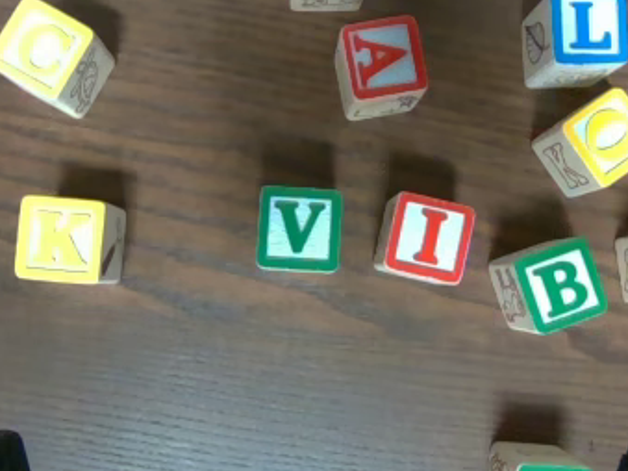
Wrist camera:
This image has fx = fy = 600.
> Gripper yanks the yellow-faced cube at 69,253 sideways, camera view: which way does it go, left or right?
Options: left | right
right
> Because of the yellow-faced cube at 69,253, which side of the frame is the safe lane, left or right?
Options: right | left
right
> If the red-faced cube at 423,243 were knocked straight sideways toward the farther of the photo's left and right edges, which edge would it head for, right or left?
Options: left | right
left
